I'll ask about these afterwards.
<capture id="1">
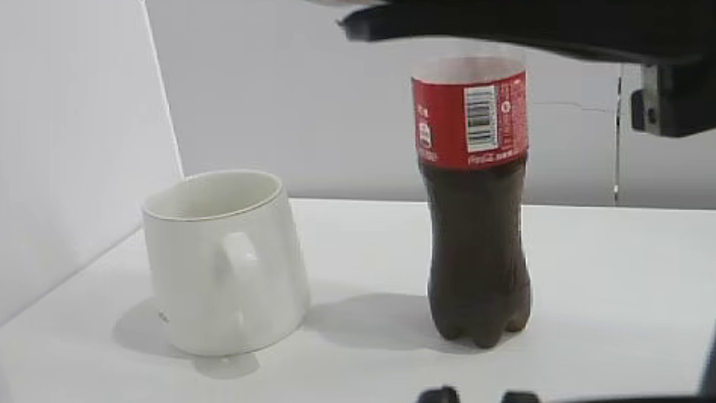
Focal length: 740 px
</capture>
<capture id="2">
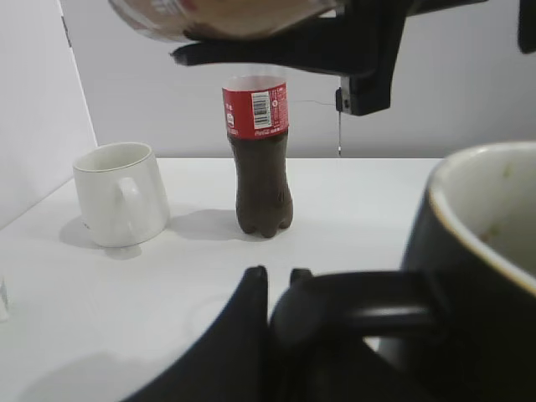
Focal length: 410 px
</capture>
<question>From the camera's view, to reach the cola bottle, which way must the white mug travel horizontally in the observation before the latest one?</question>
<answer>Right.</answer>
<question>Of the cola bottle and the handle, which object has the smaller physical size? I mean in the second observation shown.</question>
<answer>The handle.</answer>
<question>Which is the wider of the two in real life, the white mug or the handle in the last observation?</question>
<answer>The white mug.</answer>
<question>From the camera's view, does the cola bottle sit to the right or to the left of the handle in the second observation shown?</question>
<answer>Right.</answer>
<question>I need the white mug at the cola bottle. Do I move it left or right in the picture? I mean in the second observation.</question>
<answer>Right.</answer>
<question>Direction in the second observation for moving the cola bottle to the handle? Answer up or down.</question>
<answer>Down.</answer>
